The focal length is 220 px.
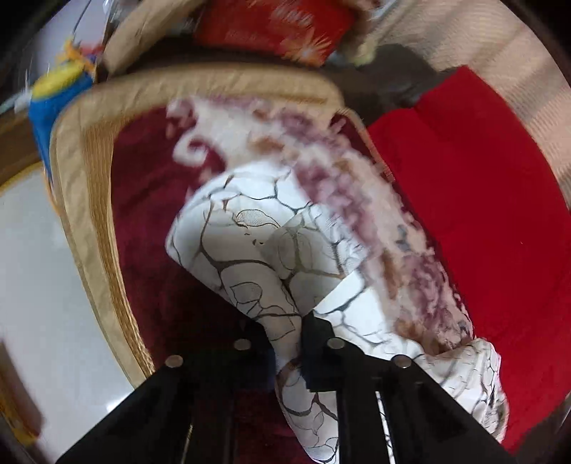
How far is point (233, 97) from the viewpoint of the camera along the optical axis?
262mm

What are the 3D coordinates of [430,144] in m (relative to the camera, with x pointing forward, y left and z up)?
(0.377, -0.331, 0.229)

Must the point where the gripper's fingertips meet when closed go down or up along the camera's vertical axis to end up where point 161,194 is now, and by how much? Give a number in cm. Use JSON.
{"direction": "up", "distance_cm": 7.4}

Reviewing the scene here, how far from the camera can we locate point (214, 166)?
173 mm

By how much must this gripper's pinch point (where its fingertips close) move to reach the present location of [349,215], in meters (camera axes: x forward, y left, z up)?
(0.094, -0.069, 0.067)

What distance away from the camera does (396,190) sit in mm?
348

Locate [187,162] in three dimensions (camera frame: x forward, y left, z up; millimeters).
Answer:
(165, 82, 71)

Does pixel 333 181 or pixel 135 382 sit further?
pixel 333 181

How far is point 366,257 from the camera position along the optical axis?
203mm

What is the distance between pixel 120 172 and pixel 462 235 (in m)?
0.559

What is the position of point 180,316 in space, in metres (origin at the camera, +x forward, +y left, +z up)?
(0.117, 0.063, -0.043)

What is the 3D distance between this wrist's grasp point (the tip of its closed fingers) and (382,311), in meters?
0.101

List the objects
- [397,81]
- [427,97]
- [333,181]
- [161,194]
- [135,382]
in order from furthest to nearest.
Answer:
[397,81] > [427,97] > [333,181] > [161,194] > [135,382]

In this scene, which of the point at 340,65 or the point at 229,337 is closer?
the point at 229,337

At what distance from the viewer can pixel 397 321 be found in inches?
7.15

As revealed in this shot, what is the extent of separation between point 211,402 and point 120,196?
0.174 meters

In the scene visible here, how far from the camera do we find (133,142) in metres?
0.170

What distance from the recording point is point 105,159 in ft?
0.529

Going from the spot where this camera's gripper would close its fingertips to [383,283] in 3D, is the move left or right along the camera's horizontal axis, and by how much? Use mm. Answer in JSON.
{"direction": "right", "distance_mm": 98}

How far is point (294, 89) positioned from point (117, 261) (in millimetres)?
393

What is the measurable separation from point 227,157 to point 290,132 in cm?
11.8

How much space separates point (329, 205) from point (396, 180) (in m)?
0.261

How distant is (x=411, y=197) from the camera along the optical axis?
38.3 cm

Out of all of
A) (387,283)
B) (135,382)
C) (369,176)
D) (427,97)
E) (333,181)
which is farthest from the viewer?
(427,97)

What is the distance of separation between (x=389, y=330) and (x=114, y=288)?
22.4 cm

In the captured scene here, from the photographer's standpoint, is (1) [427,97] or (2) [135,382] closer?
(2) [135,382]

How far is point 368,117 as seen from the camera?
0.433m
